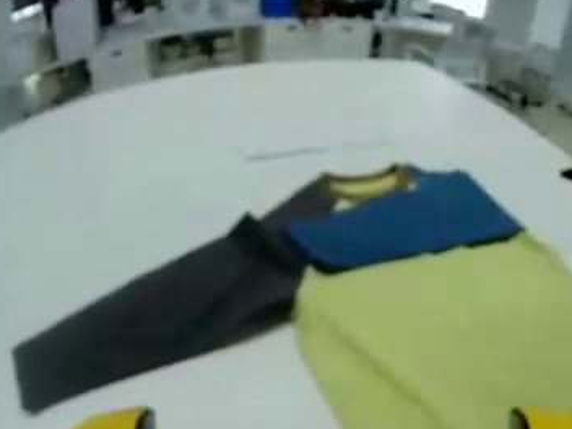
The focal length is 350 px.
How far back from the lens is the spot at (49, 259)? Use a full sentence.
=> The spot at (49, 259) appears at a camera distance of 378 millimeters.
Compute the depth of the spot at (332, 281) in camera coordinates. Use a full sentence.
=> Relative to the camera, the spot at (332, 281) sits at a depth of 338 millimeters.
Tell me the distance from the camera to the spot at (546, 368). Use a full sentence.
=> The spot at (546, 368) has a depth from the camera of 241 millimeters.
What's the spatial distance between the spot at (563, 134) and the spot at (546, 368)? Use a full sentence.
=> Measured in 3D, the distance from the spot at (563, 134) to the spot at (546, 368) is 3917 millimeters.
